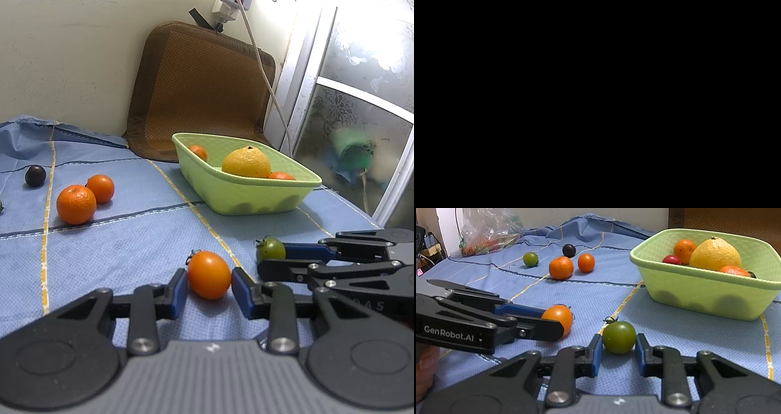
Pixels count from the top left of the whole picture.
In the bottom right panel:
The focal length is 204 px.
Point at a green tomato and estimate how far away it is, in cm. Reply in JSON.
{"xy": [619, 337], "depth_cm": 14.2}
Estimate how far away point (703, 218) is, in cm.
42.5
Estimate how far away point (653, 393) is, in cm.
13.0
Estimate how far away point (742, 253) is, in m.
0.277
